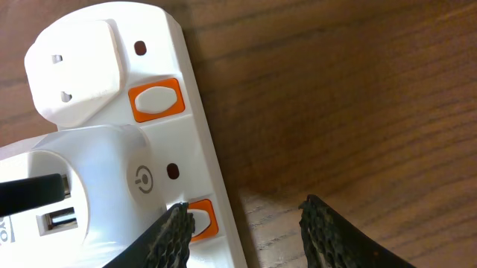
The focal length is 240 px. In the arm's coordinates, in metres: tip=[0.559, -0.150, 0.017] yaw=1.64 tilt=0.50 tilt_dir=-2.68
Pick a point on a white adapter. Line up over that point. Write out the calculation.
White adapter: at (68, 176)
Going straight down, the gripper lands at: (246, 204)
Gap right in the picture ≈ -0.043 m
Gap up in the picture ≈ 0.021 m
Picture right, in the arm's axes = (cos(yaw), sin(yaw)) = (cos(1.64), sin(1.64)) = (-0.069, 0.998)
Picture up, in the arm's axes = (-sin(yaw), cos(yaw)) = (-0.998, -0.069)
Move = gap right × picture right + gap up × picture up = -0.043 × (-0.069, 0.998) + 0.021 × (-0.998, -0.069) = (-0.018, -0.044) m
Target = tip + move = (0.559, -0.150) + (-0.018, -0.044) = (0.541, -0.194) m
Distance to move = √((-0.018)² + (-0.044)²) = 0.048 m
Lined up to begin with (within 0.02 m)? 0.048 ≥ 0.02, so no
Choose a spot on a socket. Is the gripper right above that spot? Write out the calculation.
Socket: at (112, 149)
Going straight down, the gripper lands at: (246, 204)
Gap right in the picture ≈ -0.033 m
Gap up in the picture ≈ 0.028 m
Picture right, in the arm's axes = (cos(yaw), sin(yaw)) = (cos(1.64), sin(1.64)) = (-0.069, 0.998)
Picture up, in the arm's axes = (-sin(yaw), cos(yaw)) = (-0.998, -0.069)
Move = gap right × picture right + gap up × picture up = -0.033 × (-0.069, 0.998) + 0.028 × (-0.998, -0.069) = (-0.026, -0.035) m
Target = tip + move = (0.559, -0.150) + (-0.026, -0.035) = (0.533, -0.185) m
Distance to move = √((-0.026)² + (-0.035)²) = 0.044 m
Lined up (within 0.02 m)? 0.044 ≥ 0.02, so no
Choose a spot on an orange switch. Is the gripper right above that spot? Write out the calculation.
Orange switch: at (203, 219)
Going straight down, the gripper lands at: (246, 204)
Gap right in the picture ≈ -0.014 m
Gap up in the picture ≈ -0.002 m
Picture right, in the arm's axes = (cos(yaw), sin(yaw)) = (cos(1.64), sin(1.64)) = (-0.069, 0.998)
Picture up, in the arm's axes = (-sin(yaw), cos(yaw)) = (-0.998, -0.069)
Move = gap right × picture right + gap up × picture up = -0.014 × (-0.069, 0.998) + (-0.002) × (-0.998, -0.069) = (0.003, -0.014) m
Target = tip + move = (0.559, -0.150) + (0.003, -0.014) = (0.562, -0.164) m
Distance to move = √(0.003² + (-0.014)²) = 0.014 m
Lined up (within 0.02 m)? 0.014 < 0.02, so yes
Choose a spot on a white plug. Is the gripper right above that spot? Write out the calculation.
White plug: at (74, 71)
Going straight down, the gripper lands at: (246, 204)
Gap right in the picture ≈ -0.071 m
Gap up in the picture ≈ 0.062 m
Picture right, in the arm's axes = (cos(yaw), sin(yaw)) = (cos(1.64), sin(1.64)) = (-0.069, 0.998)
Picture up, in the arm's axes = (-sin(yaw), cos(yaw)) = (-0.998, -0.069)
Move = gap right × picture right + gap up × picture up = -0.071 × (-0.069, 0.998) + 0.062 × (-0.998, -0.069) = (-0.057, -0.075) m
Target = tip + move = (0.559, -0.150) + (-0.057, -0.075) = (0.502, -0.225) m
Distance to move = √((-0.057)² + (-0.075)²) = 0.094 m
Lined up (within 0.02 m)? 0.094 ≥ 0.02, so no
